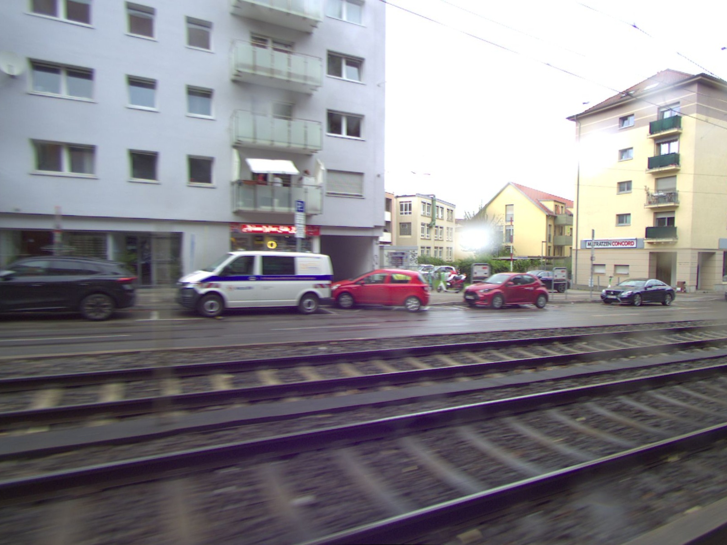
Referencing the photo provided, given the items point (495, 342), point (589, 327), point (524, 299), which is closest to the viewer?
point (495, 342)

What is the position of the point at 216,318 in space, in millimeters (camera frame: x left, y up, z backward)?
(4331, -1307, -13479)

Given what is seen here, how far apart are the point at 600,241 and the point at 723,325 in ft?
96.0

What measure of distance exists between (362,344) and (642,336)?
7490 mm

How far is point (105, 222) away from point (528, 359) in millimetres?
16944

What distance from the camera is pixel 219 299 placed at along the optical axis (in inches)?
535

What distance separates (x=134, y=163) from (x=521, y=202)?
50.9 metres

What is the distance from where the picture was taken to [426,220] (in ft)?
219

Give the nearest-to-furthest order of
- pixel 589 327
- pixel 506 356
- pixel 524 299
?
pixel 506 356 → pixel 589 327 → pixel 524 299

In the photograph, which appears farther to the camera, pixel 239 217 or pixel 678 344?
pixel 239 217

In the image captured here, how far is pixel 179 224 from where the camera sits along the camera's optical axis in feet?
62.8

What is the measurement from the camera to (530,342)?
373 inches

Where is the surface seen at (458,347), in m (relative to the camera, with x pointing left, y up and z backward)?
(-1.85, -1.39, -8.58)

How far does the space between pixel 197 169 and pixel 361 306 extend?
910 centimetres

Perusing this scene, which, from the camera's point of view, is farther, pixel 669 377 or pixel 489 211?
pixel 489 211

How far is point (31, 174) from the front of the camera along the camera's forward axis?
16.9m

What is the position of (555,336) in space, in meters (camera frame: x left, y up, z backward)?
(-4.35, -1.39, -9.85)

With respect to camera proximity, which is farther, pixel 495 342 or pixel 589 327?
pixel 589 327

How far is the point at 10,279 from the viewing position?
37.6ft

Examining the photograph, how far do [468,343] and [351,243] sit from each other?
1728 cm

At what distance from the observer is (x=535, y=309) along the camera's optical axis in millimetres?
16984

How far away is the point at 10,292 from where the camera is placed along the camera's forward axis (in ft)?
37.7

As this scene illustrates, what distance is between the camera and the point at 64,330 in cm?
1045
